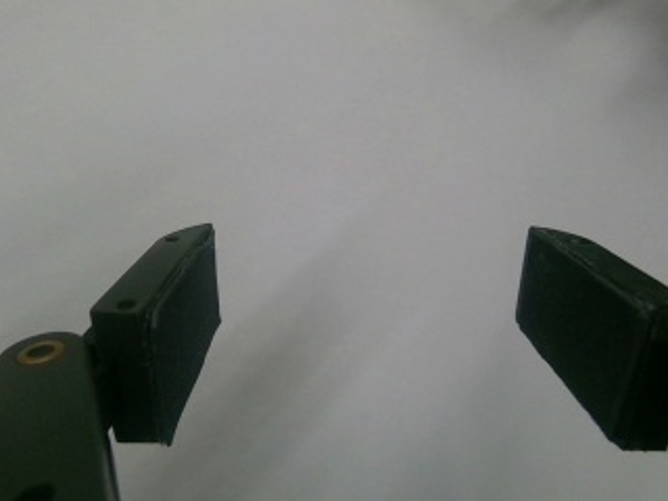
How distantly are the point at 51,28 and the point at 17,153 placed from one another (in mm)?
73

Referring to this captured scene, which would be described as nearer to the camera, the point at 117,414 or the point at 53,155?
the point at 117,414

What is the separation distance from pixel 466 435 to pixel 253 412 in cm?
6.9

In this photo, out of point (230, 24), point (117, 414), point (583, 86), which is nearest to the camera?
point (117, 414)

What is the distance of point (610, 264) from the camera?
8.5 centimetres

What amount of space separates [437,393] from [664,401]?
0.084 meters

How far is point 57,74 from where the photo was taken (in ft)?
0.604

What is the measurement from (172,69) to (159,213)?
78 millimetres

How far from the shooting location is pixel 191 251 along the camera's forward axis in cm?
8.8

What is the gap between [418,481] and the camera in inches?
5.39

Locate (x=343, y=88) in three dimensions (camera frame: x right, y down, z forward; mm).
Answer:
(4, -78, 216)

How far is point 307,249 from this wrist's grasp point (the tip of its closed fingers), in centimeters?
5.9

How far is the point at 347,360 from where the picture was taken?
151 mm

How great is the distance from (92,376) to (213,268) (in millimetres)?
42

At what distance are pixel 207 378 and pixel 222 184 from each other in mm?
75

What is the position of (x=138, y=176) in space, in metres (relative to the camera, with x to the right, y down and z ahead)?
(-0.074, -0.028, 0.168)

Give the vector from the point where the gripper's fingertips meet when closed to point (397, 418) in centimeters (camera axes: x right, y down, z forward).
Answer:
(1.3, 4.7, 3.2)

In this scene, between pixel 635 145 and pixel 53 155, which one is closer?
pixel 53 155

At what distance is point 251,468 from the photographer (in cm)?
12.8

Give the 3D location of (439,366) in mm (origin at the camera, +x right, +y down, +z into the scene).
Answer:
(36, 40, 157)

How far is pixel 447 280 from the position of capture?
0.576ft

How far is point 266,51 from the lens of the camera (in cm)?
21.8

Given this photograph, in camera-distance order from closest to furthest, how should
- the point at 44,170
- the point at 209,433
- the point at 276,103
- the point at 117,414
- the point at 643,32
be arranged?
the point at 117,414 < the point at 209,433 < the point at 44,170 < the point at 276,103 < the point at 643,32

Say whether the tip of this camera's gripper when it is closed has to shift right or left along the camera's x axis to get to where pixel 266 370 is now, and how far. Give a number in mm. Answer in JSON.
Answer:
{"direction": "left", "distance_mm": 29}

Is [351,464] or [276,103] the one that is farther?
[276,103]

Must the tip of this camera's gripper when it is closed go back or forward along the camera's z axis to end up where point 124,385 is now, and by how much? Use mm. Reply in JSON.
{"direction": "back", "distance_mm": 43}

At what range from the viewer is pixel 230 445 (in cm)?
13.0
